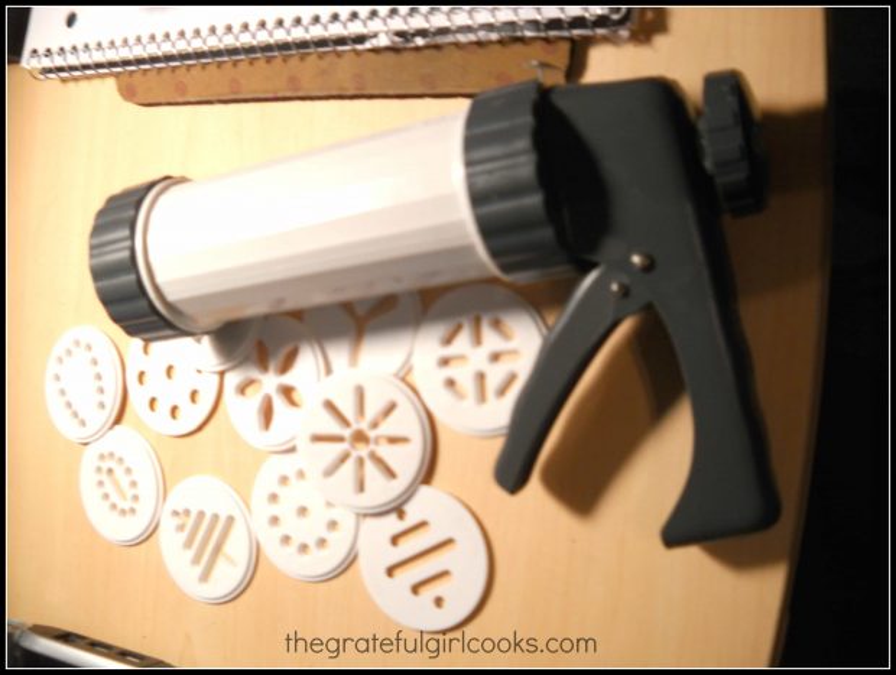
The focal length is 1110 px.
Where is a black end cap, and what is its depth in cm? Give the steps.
Location: (125, 268)
Opposite edges: (112, 197), (139, 337)
Apparent size = √((139 - 112)² + (337 - 197)²) = 143 px
Real size ≈ 5.7 cm
Distance = focal length × real size / apparent size = 1110 × 5.7 / 143 = 44.2 cm
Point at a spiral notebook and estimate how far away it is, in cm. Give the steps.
Location: (308, 49)
Opposite edges: (22, 58), (629, 32)
Apparent size = √((629 - 22)² + (58 - 32)²) = 608 px
Real size ≈ 25.5 cm
Distance = focal length × real size / apparent size = 1110 × 25.5 / 608 = 46.6 cm
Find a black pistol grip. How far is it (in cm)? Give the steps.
Location: (669, 269)
Opposite edges: (622, 83), (695, 538)
Apparent size = √((695 - 622)² + (538 - 83)²) = 461 px
Real size ≈ 15.8 cm
Distance = focal length × real size / apparent size = 1110 × 15.8 / 461 = 38.0 cm
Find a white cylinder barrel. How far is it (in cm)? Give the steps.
Location: (317, 229)
Opposite edges: (146, 266), (467, 197)
Apparent size = √((467 - 146)² + (266 - 197)²) = 328 px
Real size ≈ 12.1 cm
Distance = focal length × real size / apparent size = 1110 × 12.1 / 328 = 40.9 cm
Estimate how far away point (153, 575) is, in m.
0.509
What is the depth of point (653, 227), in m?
0.379
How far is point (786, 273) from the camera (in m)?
0.405
